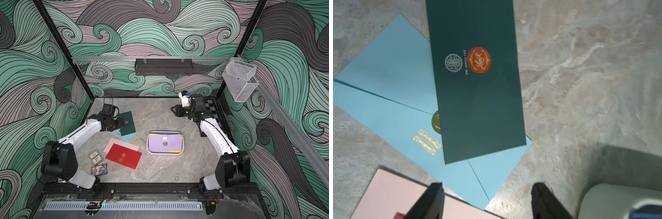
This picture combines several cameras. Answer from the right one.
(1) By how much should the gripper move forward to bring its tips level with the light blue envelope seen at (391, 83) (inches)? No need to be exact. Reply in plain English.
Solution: Moving straight along its axis, the tool tip reaches the level of the light blue envelope seen at (391, 83) after 4 inches.
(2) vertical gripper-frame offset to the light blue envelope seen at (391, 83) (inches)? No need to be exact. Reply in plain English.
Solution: From the hand camera's perspective, the light blue envelope seen at (391, 83) is offset from the gripper centerline by 1 inch up.
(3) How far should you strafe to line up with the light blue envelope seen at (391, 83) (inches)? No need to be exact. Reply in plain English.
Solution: The lateral shift required before the jaws line up with the light blue envelope seen at (391, 83) is 4 inches to the left.
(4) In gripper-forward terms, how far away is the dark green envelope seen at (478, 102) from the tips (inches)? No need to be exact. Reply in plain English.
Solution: The forward offset of the dark green envelope seen at (478, 102) from the gripper's fingertips along the gripper's pointing direction is 5 inches.
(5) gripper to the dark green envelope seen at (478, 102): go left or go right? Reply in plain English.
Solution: To reach the dark green envelope seen at (478, 102), the hand has to go left.
